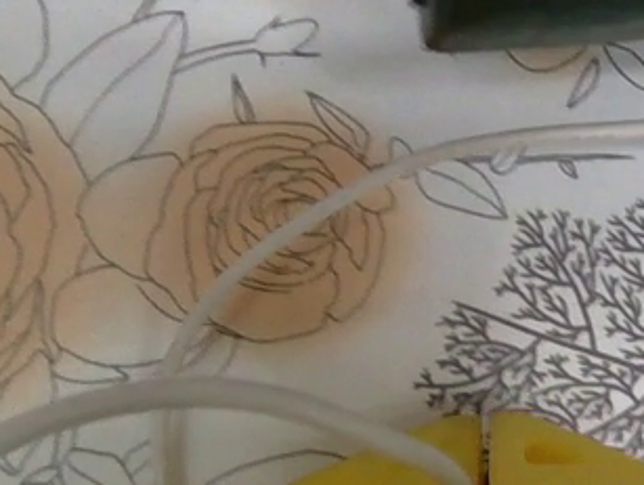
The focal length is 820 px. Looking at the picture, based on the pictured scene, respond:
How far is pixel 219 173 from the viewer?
0.099 meters

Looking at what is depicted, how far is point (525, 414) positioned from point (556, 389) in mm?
12

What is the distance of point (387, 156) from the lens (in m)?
0.100

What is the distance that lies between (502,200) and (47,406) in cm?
5.6

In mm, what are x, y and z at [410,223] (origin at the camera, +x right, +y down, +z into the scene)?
(11, -2, 99)

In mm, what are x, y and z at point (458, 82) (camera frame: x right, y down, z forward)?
(17, -20, 100)

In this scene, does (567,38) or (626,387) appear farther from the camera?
(626,387)

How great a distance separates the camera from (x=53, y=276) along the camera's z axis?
0.320ft

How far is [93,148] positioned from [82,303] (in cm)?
1.8

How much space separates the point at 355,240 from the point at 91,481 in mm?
38

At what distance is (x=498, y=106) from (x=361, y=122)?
17 mm

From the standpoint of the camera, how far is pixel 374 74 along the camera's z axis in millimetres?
100

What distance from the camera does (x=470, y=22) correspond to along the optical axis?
0.071m

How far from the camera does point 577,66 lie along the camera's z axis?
0.101 m

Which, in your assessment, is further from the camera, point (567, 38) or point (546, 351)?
point (546, 351)

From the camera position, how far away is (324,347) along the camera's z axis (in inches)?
3.86

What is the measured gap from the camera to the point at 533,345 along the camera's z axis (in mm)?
99

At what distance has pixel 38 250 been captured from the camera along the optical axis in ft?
0.321

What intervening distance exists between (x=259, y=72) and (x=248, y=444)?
43 millimetres

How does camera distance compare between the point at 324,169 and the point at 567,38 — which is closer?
the point at 567,38

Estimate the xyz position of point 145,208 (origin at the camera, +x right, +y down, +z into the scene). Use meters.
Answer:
(-0.020, -0.004, 0.098)
